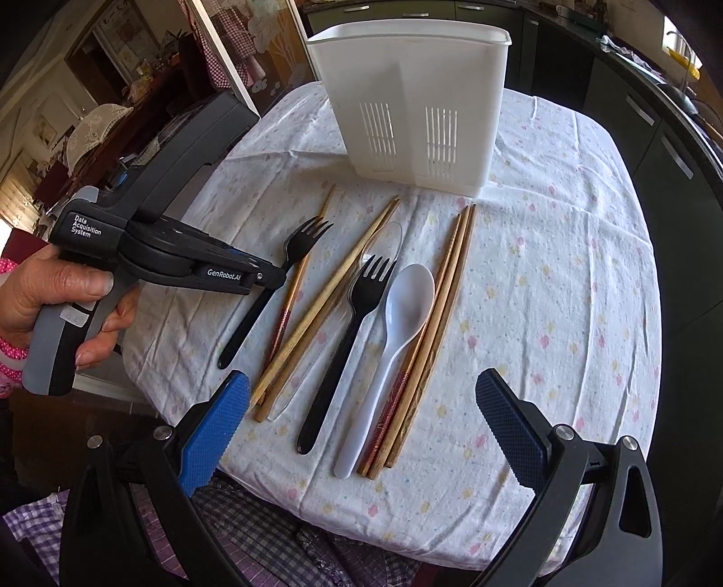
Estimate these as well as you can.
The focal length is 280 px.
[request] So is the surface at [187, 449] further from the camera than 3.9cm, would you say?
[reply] Yes
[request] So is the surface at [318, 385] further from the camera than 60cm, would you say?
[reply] No
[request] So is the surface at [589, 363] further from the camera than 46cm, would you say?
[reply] No
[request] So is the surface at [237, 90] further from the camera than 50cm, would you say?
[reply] Yes
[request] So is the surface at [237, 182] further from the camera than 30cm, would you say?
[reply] Yes
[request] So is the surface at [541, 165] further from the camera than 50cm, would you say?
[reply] No
